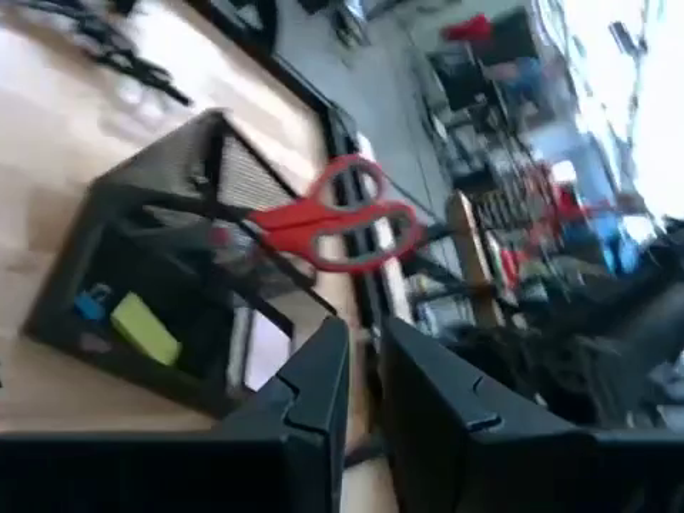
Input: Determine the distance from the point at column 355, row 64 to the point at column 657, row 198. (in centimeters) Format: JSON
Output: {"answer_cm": 250.1}
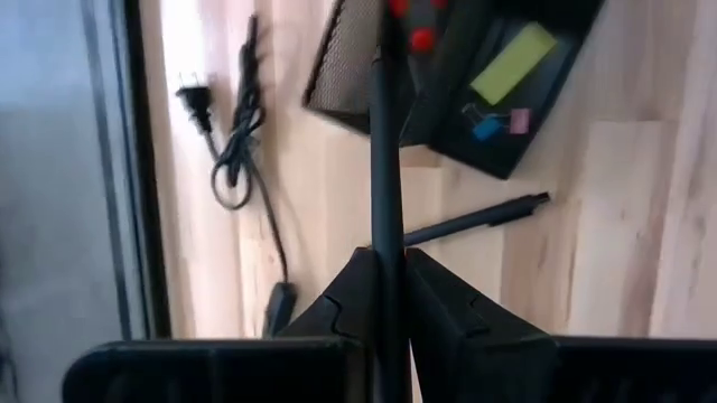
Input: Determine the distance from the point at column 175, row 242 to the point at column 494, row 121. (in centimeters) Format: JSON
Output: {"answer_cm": 30.7}
